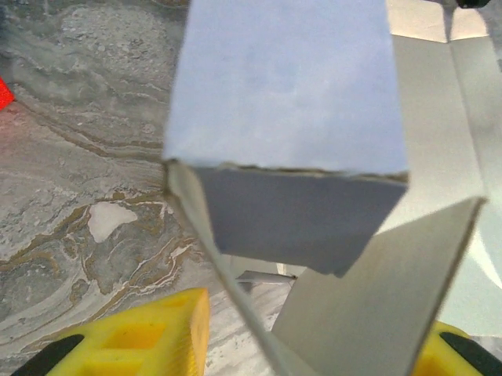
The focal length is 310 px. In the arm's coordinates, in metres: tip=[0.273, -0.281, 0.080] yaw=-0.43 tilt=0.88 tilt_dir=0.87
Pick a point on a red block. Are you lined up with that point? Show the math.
Red block: at (5, 95)
Going straight down, the gripper lands at: (219, 308)
Gap right in the picture ≈ -0.110 m
Gap up in the picture ≈ 0.094 m
Picture right, in the arm's axes = (cos(yaw), sin(yaw)) = (cos(-0.43), sin(-0.43)) = (0.909, -0.417)
Picture up, in the arm's axes = (-sin(yaw), cos(yaw)) = (0.417, 0.909)
Move = gap right × picture right + gap up × picture up = -0.110 × (0.909, -0.417) + 0.094 × (0.417, 0.909) = (-0.061, 0.131) m
Goal = tip + move = (0.273, -0.281) + (-0.061, 0.131) = (0.212, -0.150) m
Length of the move = √((-0.061)² + 0.131²) = 0.145 m
Lined up (within 0.02 m)? 0.145 ≥ 0.02, so no
